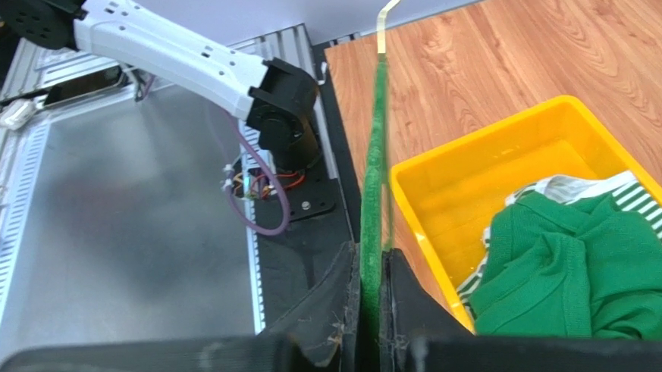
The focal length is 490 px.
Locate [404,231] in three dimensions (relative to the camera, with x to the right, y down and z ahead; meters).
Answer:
(0.090, 0.055, 0.586)

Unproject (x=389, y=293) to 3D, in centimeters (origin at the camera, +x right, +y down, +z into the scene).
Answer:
(1.2, 2.2, 10.1)

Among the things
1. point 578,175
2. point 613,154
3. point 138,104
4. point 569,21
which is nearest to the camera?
point 613,154

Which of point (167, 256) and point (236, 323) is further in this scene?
point (167, 256)

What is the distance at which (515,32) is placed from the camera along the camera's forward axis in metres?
0.735

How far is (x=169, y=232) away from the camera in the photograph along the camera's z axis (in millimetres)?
680

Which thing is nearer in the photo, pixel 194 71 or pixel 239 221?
pixel 194 71

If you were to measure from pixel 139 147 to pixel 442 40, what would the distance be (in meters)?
0.508

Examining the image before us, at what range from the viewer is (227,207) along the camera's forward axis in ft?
2.227

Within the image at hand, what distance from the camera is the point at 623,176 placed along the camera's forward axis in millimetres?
474

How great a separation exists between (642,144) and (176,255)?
0.605m

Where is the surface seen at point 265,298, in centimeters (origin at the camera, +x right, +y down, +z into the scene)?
(-7.6, 13.1, 57.8)

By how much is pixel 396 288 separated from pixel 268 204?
0.563 m

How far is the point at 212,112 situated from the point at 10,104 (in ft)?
1.362

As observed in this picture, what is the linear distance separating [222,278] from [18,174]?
0.453m

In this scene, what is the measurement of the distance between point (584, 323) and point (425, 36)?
1.783 feet

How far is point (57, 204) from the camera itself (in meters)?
0.773

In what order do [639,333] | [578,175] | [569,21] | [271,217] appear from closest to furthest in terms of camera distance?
1. [639,333]
2. [578,175]
3. [271,217]
4. [569,21]

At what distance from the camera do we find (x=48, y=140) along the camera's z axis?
0.872 meters

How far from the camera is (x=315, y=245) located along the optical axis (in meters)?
0.604

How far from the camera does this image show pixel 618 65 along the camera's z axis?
0.645 m

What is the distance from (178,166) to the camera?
0.754 m
